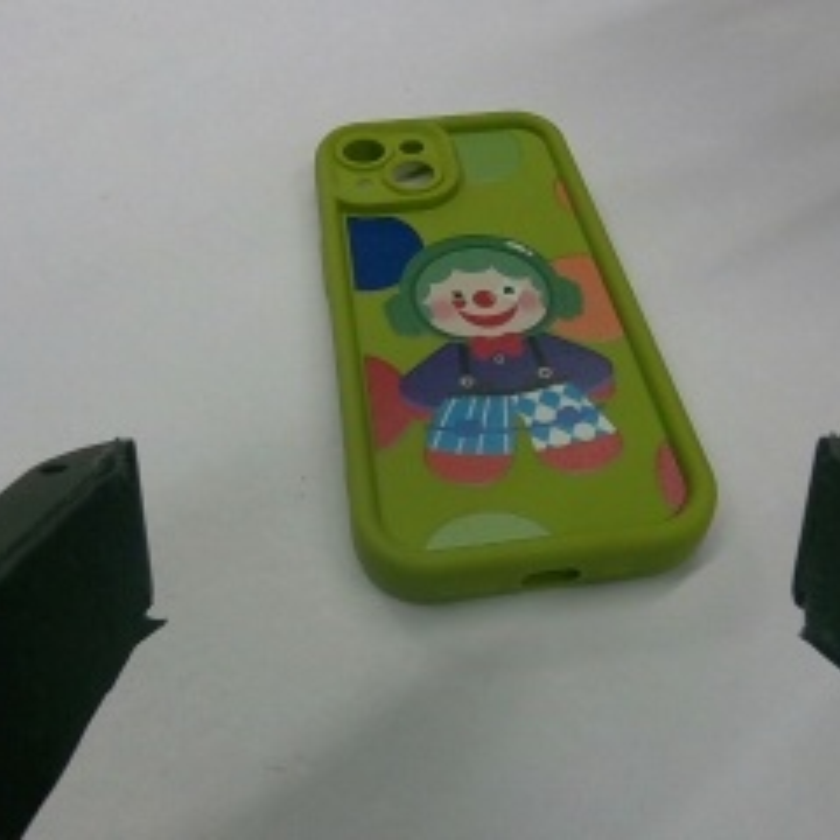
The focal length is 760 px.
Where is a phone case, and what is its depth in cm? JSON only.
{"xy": [530, 474], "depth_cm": 16.2}
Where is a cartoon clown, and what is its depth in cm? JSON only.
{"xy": [509, 379], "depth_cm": 17.7}
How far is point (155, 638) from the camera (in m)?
0.151
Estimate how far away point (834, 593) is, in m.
0.081
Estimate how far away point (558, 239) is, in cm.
20.7
